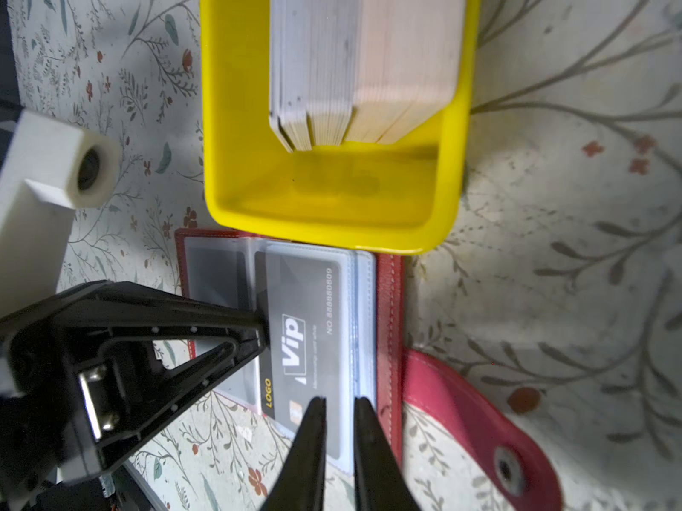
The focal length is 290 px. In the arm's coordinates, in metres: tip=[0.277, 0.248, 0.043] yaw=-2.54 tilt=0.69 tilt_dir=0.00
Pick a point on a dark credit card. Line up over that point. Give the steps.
Dark credit card: pixel (300, 335)
Where the gripper would land: (383, 377)
Error right in the picture ≈ -0.041 m
Error up in the picture ≈ 0.010 m
Picture right, in the arm's axes = (cos(yaw), sin(yaw)) = (cos(-2.54), sin(-2.54)) = (-0.824, -0.566)
Picture up, in the arm's axes = (-sin(yaw), cos(yaw)) = (0.566, -0.824)
Move = error right × picture right + error up × picture up = -0.041 × (-0.824, -0.566) + 0.010 × (0.566, -0.824) = (0.039, 0.015) m
Target = tip + move = (0.277, 0.248) + (0.039, 0.015) = (0.316, 0.263) m
Length of the move = √(0.039² + 0.015²) = 0.042 m
Lined up before the move (within 0.02 m)? 0.042 ≥ 0.02, so no
